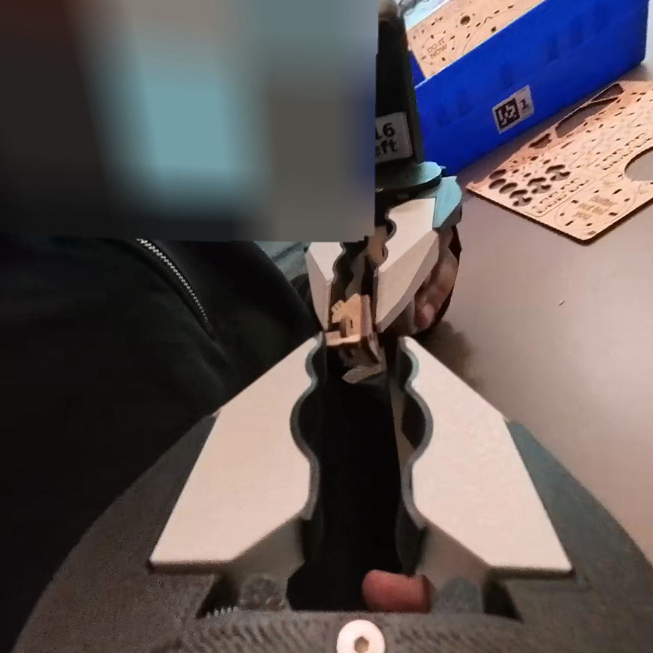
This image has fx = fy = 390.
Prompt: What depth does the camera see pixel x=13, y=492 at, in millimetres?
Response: approximately 164 mm

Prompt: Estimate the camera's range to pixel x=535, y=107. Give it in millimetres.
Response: approximately 440 mm

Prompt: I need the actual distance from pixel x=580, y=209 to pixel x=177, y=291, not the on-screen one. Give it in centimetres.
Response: approximately 30.9 cm

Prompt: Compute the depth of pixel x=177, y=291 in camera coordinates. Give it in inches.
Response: approximately 11.0 in

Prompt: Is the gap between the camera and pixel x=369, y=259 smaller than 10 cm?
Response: no

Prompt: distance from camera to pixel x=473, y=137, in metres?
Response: approximately 0.459 m

